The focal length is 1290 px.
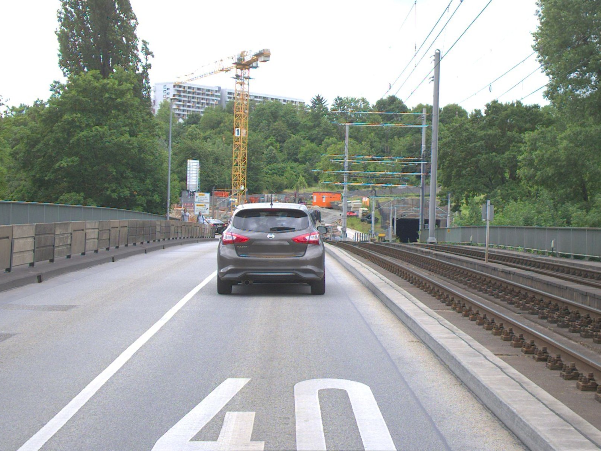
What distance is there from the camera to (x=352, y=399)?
9831 millimetres

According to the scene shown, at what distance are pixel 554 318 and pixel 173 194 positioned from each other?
207 feet

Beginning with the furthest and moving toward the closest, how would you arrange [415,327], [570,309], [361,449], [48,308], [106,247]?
1. [106,247]
2. [570,309]
3. [48,308]
4. [415,327]
5. [361,449]

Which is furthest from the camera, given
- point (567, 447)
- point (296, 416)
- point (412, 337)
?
point (412, 337)

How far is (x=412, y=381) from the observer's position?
10.8 m

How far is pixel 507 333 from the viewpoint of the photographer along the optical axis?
50.2 feet

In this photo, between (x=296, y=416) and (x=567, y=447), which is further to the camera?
(x=296, y=416)

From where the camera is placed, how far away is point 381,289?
2245 centimetres

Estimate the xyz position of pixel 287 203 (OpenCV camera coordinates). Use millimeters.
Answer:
(-224, -368, 21415)

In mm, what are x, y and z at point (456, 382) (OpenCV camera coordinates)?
(1312, 1315, 10826)

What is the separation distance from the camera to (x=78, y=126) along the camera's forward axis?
7839cm

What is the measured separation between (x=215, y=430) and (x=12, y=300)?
11124 mm

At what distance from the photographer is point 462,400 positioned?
9858mm

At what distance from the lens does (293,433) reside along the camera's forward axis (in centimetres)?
830

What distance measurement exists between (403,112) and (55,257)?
5490 cm

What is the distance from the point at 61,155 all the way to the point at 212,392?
234 feet

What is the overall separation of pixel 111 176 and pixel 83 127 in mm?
3449

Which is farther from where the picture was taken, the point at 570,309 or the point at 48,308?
the point at 570,309

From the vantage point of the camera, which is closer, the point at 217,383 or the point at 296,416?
the point at 296,416

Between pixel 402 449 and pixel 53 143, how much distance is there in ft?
241

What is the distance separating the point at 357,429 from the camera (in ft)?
28.2

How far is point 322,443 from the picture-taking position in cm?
801

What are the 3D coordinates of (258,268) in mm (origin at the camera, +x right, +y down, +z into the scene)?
(-649, 658, 19876)
